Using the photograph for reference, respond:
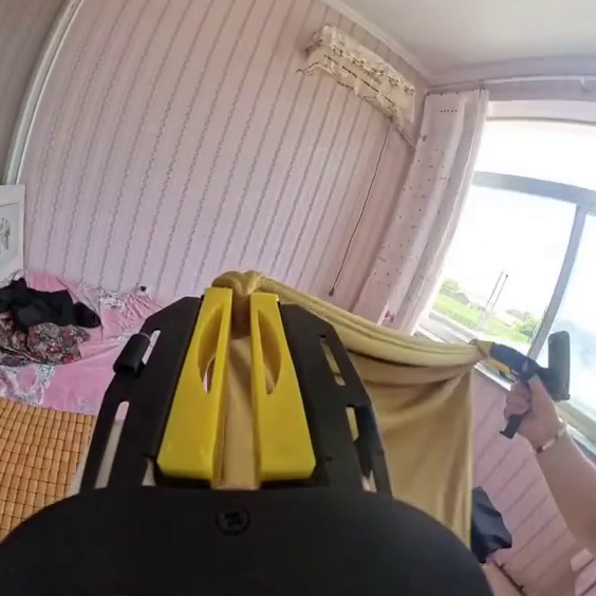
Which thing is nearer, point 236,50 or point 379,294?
point 236,50

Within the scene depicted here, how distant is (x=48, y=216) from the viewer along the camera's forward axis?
1.386m

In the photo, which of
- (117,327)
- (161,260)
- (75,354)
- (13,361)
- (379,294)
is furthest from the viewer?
(379,294)

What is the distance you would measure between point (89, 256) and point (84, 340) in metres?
0.795

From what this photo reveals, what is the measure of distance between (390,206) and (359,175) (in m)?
0.430

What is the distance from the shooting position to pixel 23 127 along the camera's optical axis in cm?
105.2

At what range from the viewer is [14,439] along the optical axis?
52.9 centimetres

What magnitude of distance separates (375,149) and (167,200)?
5.604ft

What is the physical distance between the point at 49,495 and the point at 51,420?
28.6cm

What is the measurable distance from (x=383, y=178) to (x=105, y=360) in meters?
2.423

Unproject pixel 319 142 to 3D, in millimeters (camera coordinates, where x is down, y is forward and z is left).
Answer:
(-1148, 2047, -194)

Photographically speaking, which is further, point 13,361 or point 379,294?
point 379,294

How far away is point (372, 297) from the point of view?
2.576 m

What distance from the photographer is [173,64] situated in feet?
4.563

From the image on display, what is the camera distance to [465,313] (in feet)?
6.998

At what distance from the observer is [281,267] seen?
7.540 feet

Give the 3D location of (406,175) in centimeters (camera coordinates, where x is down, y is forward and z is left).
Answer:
(-107.4, 249.8, -100.8)

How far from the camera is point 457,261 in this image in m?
2.283

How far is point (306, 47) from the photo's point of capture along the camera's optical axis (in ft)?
5.585

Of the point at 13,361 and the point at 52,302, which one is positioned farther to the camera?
the point at 52,302

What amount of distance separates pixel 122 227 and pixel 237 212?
793 mm

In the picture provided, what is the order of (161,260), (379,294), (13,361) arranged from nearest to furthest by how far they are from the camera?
(13,361), (161,260), (379,294)

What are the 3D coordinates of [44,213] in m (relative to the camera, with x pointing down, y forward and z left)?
(-0.530, 1.371, 1.566)
